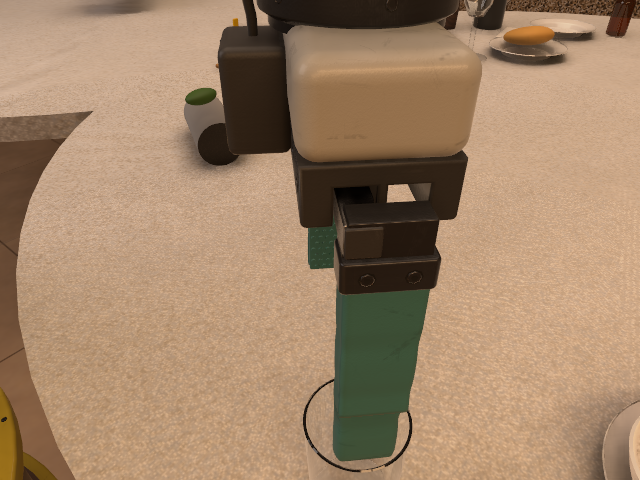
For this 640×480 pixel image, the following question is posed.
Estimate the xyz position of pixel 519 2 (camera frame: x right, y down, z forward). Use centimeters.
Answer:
(177.7, -211.6, 432.7)

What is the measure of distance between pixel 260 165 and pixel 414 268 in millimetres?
658

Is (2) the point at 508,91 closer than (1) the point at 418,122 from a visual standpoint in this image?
No

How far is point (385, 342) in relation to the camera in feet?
0.489

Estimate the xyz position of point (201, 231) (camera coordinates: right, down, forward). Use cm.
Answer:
(-15.1, -1.1, 62.0)

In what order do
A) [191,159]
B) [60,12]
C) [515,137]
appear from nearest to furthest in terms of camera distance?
[191,159]
[515,137]
[60,12]

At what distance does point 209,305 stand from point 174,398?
0.115 m

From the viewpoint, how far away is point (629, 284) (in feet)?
1.754

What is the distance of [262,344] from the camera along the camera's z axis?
1.533 ft

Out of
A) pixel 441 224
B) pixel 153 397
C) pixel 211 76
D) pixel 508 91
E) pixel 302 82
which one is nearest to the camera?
pixel 302 82

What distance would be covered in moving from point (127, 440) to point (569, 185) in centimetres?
65.6

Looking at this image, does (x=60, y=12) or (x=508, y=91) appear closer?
(x=508, y=91)

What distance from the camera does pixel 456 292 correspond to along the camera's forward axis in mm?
525

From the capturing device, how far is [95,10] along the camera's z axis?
1699mm

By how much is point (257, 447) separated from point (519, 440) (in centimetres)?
20.7

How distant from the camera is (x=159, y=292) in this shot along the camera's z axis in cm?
52.7

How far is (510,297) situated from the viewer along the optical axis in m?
0.519

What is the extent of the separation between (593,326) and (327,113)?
18.49 inches

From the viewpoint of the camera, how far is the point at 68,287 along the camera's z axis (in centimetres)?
53.5

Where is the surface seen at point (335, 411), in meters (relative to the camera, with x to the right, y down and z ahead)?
(0.006, 0.064, 0.180)

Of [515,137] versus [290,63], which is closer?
[290,63]

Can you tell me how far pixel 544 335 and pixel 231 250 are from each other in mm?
355

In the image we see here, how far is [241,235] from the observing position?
2.010 feet
